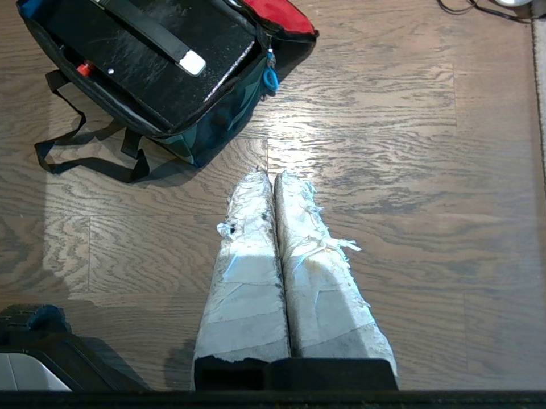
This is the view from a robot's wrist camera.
Input: Give the depth of pixel (x=303, y=76) relative to the camera.
Output: 63.9 centimeters.
Input: In this photo, does pixel (x=56, y=166) lie less than 30 centimeters from the point the shot was taken from? Return a boolean.
Output: False
Input: distance camera pixel (x=488, y=142)
Output: 64.4 centimeters.
Input: What's the z-distance of pixel (x=236, y=172) from the camera?
Output: 61.5 centimeters.
Input: In this picture, how far from the camera is pixel (x=48, y=199)?
Output: 59.4 centimeters.
Input: What's the camera depth reading for pixel (x=235, y=171)?
Output: 61.6 centimeters.
Input: what depth is pixel (x=149, y=362) at
Output: 58.1 centimeters.
